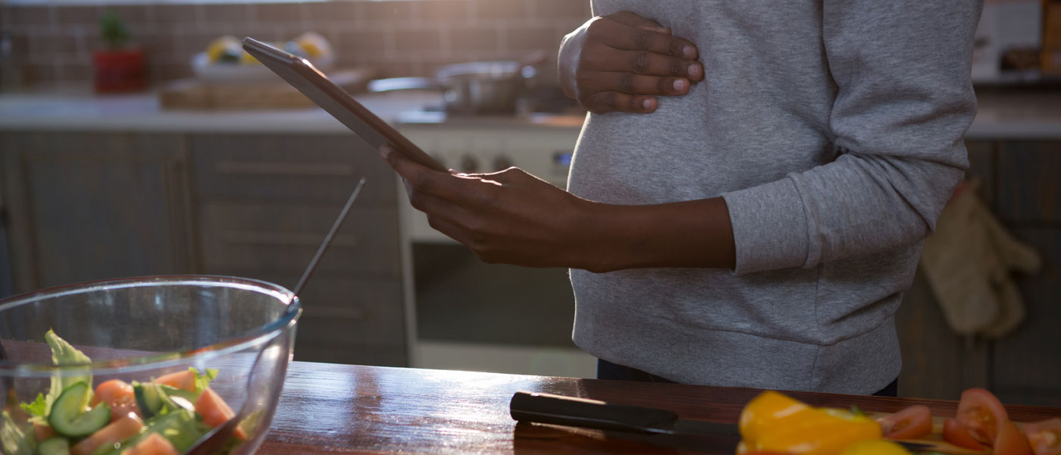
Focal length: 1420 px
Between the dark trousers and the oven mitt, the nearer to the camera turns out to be the dark trousers.
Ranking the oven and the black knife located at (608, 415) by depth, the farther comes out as the oven.
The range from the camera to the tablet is 1.22 meters.
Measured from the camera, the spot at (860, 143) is 1.33 meters away.
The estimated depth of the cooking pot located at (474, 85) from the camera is 2.59 meters.
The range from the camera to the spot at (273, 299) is 1.25 meters.
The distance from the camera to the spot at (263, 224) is 2.73 meters.
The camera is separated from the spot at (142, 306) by 1.28 meters.
